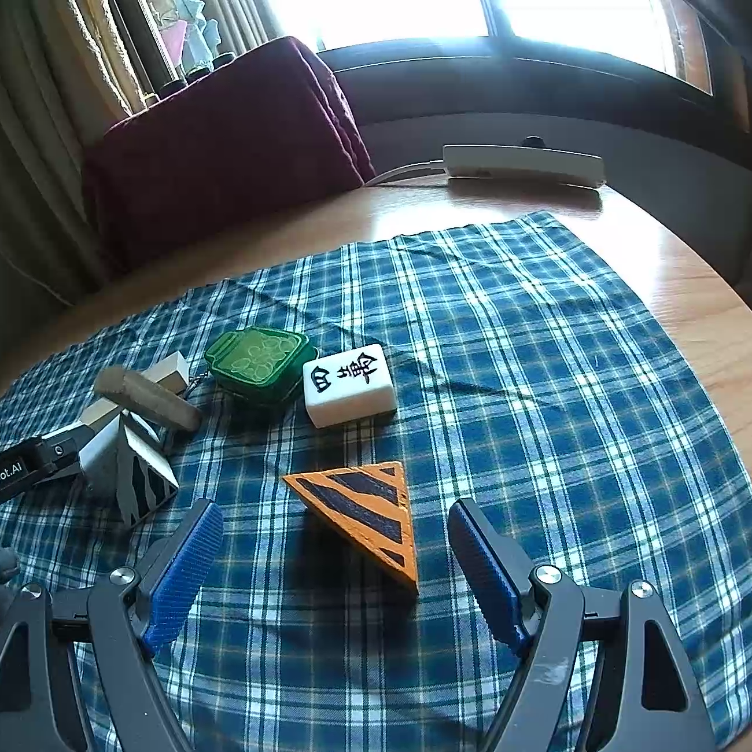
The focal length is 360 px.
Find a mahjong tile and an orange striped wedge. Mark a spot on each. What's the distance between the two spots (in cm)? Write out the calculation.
Mahjong tile: at (350, 385), depth: about 15.4 cm
Orange striped wedge: at (364, 515), depth: about 10.6 cm
Difference in the image plane: about 4.3 cm
Depth difference = 15.4 - 10.6 = 4.8 cm
Distance = sqrt(difference in the image plane^2 + depth difference^2) = sqrt(4.3^2 + 4.8^2) = 6.4 cm
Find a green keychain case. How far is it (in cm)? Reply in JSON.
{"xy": [260, 364], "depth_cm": 17.5}
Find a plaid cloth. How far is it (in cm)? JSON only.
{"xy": [538, 376], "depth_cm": 15.1}
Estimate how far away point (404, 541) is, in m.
0.098
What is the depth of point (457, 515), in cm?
10.3
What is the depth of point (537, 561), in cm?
10.4
